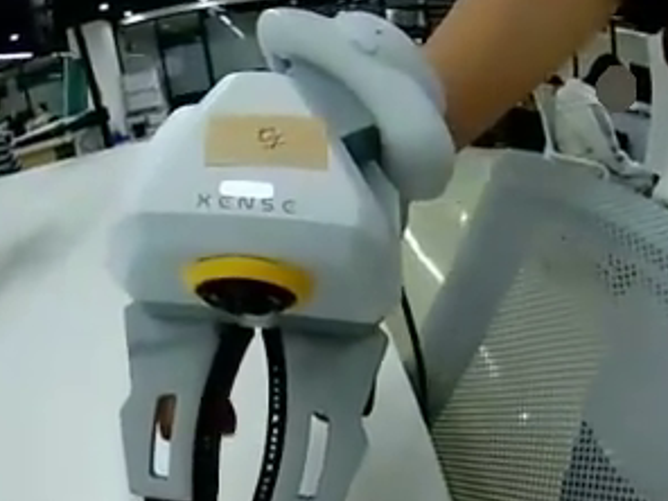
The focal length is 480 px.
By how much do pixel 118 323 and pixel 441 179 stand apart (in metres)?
0.364

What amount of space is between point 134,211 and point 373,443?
0.707 ft

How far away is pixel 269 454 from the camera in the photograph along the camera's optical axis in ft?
0.454

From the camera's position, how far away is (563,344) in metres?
0.243

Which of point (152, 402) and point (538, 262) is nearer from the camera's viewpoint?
point (152, 402)

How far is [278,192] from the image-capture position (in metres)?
0.092

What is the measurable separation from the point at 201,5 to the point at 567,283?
19.078ft

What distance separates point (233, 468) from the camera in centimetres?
24.0

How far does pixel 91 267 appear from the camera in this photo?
52.5 cm

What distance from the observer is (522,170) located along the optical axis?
0.279 meters

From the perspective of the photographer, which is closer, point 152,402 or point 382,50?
point 382,50

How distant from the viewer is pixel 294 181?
0.308 feet

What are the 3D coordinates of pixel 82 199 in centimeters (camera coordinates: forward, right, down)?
(89.0, -50.7, -12.5)

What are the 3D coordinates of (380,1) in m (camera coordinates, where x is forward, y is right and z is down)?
(5.461, 0.760, -3.166)

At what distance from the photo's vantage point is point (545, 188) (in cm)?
26.7

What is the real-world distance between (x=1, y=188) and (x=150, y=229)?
157.8cm

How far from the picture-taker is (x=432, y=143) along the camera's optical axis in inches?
4.23

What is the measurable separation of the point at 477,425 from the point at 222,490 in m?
0.160

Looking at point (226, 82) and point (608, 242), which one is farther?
point (608, 242)

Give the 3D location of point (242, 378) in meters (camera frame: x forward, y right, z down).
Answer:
(0.317, -0.063, 0.088)

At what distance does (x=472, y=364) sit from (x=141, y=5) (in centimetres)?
585.0

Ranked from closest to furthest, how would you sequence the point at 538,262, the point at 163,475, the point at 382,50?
1. the point at 382,50
2. the point at 163,475
3. the point at 538,262

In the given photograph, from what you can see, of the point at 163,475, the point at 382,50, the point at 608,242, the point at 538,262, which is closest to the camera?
the point at 382,50
